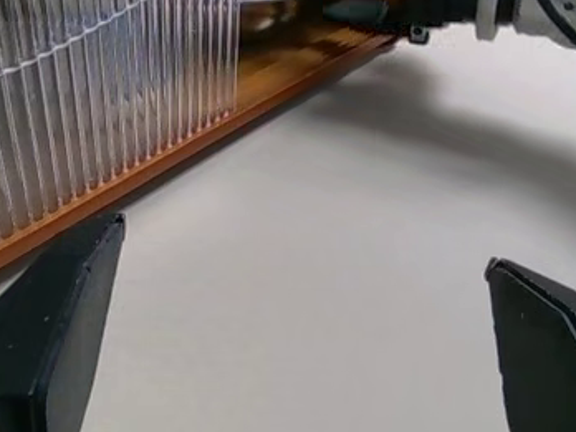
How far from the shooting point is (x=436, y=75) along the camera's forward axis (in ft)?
1.530

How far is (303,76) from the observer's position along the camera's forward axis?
410 millimetres

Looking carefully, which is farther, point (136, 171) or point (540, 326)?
point (136, 171)

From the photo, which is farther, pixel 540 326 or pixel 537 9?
pixel 537 9

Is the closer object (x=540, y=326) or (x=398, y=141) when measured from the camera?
(x=540, y=326)

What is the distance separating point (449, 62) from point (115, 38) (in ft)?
0.963

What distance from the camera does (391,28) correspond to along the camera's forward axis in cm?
44.9

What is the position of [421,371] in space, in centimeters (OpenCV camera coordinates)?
(5.1, 5.9, 25.1)

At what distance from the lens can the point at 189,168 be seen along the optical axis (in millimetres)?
348

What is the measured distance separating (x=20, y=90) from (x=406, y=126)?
0.238 m

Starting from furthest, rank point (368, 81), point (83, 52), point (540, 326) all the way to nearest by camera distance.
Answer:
1. point (368, 81)
2. point (83, 52)
3. point (540, 326)

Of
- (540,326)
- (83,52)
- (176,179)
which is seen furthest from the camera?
(176,179)

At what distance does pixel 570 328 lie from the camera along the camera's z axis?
0.281 feet

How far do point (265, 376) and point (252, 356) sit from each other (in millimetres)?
11

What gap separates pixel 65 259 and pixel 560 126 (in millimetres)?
391

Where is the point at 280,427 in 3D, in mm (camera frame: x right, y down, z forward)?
(-3, 73, 226)

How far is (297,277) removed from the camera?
11.31 inches

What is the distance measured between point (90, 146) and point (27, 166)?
32 mm

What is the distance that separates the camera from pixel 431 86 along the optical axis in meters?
0.451

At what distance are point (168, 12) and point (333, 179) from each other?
12.4cm

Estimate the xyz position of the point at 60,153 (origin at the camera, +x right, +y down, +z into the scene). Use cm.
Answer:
(-9.5, -2.6, 26.8)

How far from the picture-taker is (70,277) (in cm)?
8.3

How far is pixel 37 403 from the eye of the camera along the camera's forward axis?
0.219ft
